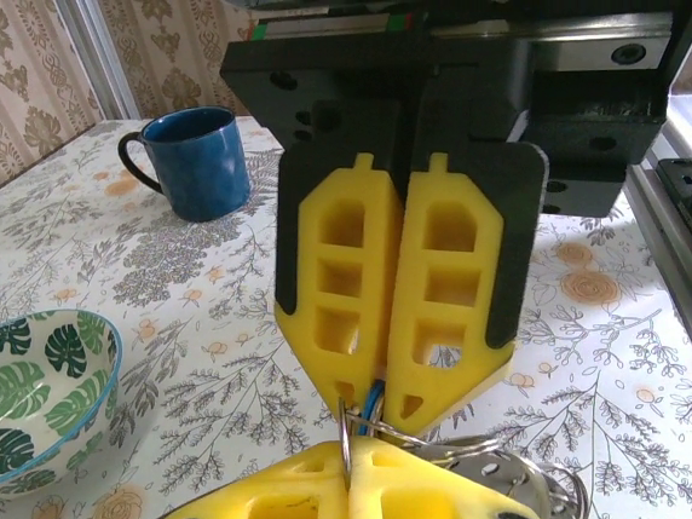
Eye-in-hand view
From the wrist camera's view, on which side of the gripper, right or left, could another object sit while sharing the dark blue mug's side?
Left.
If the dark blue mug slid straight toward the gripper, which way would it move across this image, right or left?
Right.
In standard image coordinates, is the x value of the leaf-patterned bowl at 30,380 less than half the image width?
Yes.
